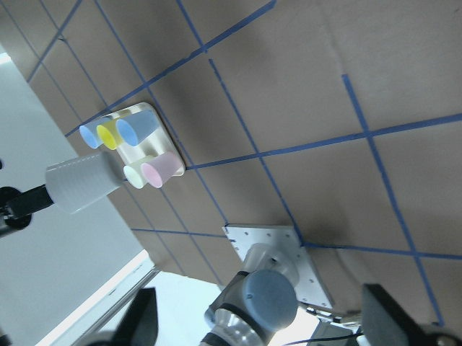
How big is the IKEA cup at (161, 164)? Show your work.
Physical size ≈ 9.8 cm
Endpoints: (146, 179), (174, 153)
Size in pixels = √((174 - 146)² + (179 - 153)²) = 38 px
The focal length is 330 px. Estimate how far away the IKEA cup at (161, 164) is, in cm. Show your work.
Depth = focal length × physical size / size in pixels = 330 × 9.8 / 38 = 85.1 cm
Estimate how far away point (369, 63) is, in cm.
46.1
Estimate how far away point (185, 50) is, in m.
0.66
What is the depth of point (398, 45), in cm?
42.6
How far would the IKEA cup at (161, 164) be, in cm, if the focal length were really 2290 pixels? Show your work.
Depth = focal length × physical size / size in pixels = 2290 × 9.8 / 38 = 590.6 cm
